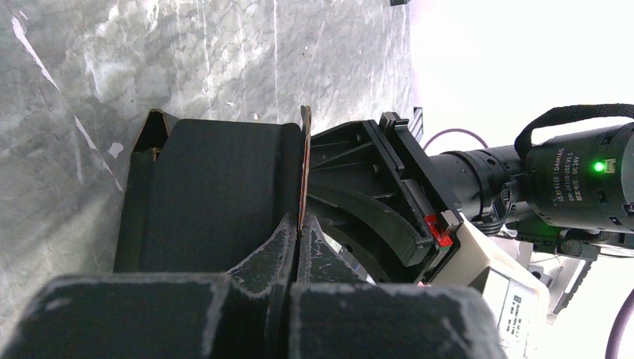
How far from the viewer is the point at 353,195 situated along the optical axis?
7.35 inches

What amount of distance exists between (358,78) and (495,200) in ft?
0.873

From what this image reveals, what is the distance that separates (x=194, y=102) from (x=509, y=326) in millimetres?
206

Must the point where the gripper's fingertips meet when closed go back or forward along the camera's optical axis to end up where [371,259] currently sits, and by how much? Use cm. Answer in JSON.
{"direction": "forward", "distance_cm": 5.2}

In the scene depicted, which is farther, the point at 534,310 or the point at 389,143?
the point at 389,143

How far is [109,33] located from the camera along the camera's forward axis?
0.155 metres

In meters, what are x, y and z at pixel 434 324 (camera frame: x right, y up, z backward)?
(0.012, -0.014, -0.031)

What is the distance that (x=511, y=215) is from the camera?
0.217 m

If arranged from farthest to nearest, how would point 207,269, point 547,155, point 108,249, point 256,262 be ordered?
point 547,155, point 108,249, point 207,269, point 256,262

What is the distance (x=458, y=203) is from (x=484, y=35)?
577 mm

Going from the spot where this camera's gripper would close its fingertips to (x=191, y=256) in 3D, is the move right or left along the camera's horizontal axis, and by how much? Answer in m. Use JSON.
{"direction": "left", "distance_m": 0.051}

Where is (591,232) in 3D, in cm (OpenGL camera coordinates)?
(19.8, -3.7, -23.0)

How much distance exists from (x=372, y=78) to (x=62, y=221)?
411mm

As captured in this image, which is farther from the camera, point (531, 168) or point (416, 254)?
point (531, 168)

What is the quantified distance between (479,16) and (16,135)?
69.3cm

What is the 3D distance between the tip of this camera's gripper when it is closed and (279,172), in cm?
2.4

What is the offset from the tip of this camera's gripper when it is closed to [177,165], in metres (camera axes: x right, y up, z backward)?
(-0.062, 0.025, -0.008)

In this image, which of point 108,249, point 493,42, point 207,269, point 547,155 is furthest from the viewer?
point 493,42

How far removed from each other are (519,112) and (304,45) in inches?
22.08

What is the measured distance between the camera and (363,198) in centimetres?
18.4

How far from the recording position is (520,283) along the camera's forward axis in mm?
152

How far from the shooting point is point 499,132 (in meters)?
0.704

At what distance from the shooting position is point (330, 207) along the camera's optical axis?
0.698ft

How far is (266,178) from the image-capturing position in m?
0.150

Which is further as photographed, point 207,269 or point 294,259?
point 207,269

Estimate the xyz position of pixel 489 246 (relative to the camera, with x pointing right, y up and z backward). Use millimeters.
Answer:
(87, -32, -161)

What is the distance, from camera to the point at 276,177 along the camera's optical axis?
0.150 metres
